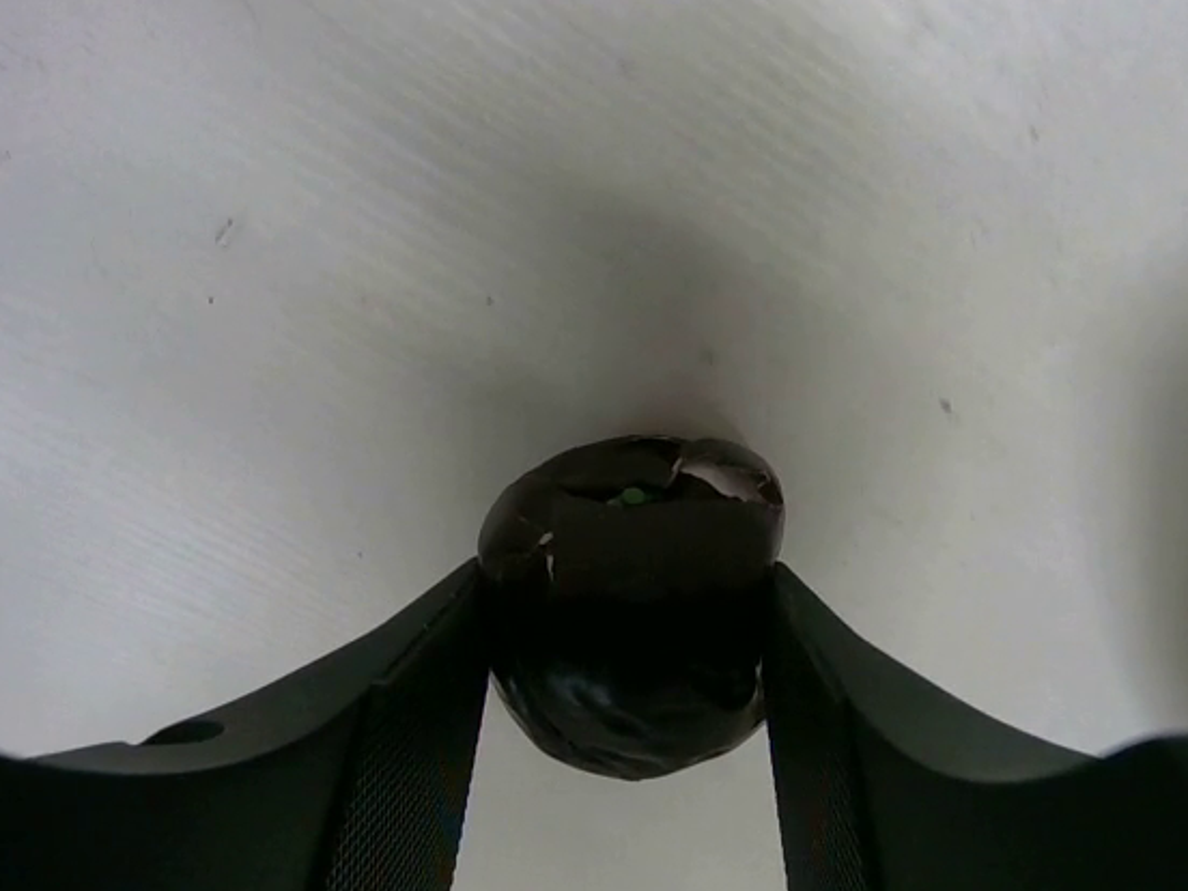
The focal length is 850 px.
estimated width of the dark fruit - 42 mm
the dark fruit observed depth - 121 mm
